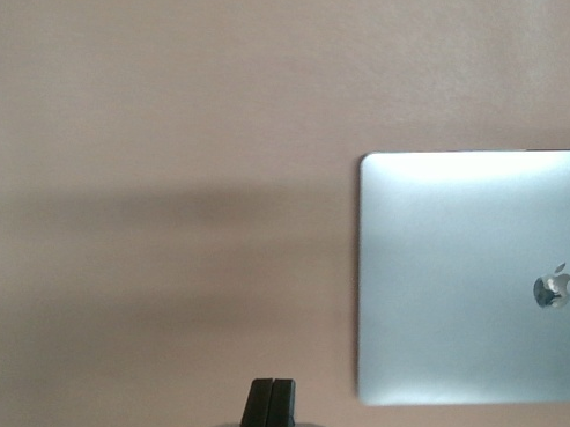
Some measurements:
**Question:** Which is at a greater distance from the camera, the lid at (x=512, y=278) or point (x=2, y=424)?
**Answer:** point (x=2, y=424)

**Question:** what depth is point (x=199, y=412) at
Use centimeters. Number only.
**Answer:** 39

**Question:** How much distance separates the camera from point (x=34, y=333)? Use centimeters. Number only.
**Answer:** 38

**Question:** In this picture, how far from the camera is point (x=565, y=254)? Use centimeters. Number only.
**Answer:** 34

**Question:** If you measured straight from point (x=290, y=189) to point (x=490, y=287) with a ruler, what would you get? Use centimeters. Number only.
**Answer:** 18

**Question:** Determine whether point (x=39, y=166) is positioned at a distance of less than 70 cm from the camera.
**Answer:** Yep

